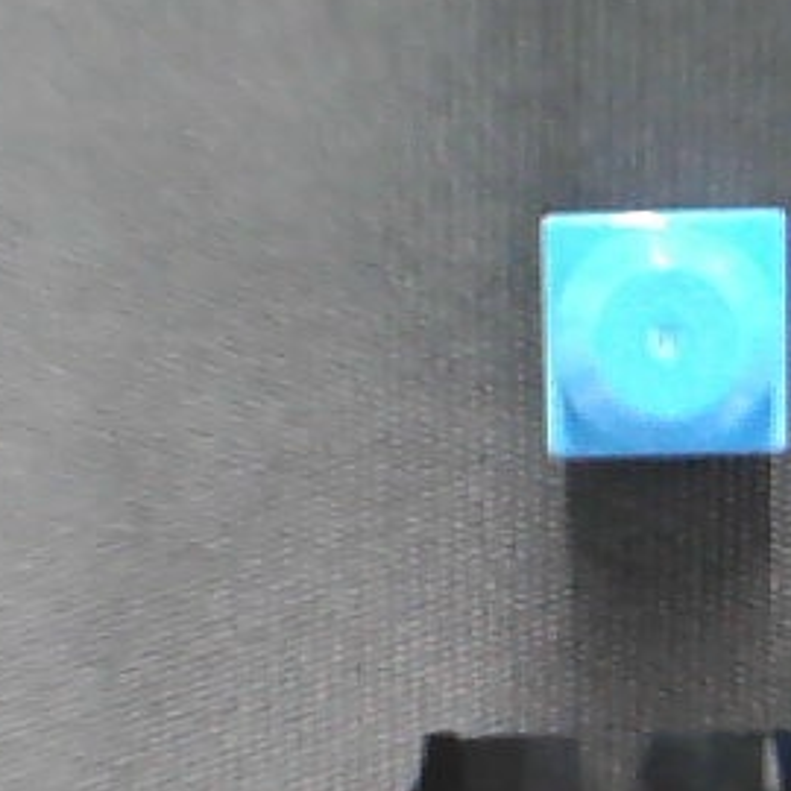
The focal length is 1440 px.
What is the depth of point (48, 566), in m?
0.222
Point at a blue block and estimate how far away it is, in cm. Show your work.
Location: (666, 300)
Edges: (547, 336), (787, 330)
Size in the image = √((787 − 547)² + (336 − 330)²) = 240 px
Actual size ≈ 3.2 cm
Depth = focal length × actual size ÷ size in the image = 1440 × 3.2 ÷ 240 = 19.2 cm
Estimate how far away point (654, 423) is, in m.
0.184
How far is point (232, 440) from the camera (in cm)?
22.0
